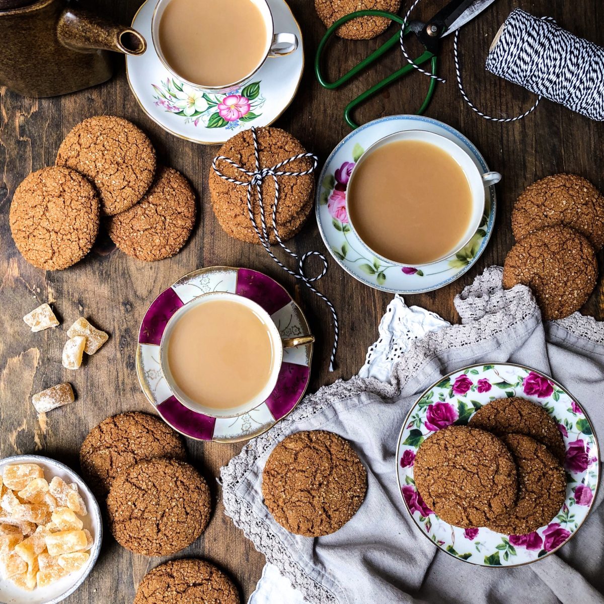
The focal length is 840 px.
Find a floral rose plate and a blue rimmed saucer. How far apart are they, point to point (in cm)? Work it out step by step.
Floral rose plate: pixel (458, 411), depth ~ 67.3 cm
Blue rimmed saucer: pixel (357, 248), depth ~ 69.4 cm
Offset in the image plane ~ 15.4 cm
Depth offset = 69.4 - 67.3 = 2.1 cm
Distance = sqrt(offset in the image plane**2 + depth offset**2) = sqrt(15.4**2 + 2.1**2) = 15.5 cm
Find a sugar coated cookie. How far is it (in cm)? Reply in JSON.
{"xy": [313, 483], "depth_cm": 66.8}
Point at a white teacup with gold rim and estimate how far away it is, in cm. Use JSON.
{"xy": [222, 354], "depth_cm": 64.9}
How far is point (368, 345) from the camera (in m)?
0.724
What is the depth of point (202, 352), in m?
0.648
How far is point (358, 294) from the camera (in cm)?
72.8
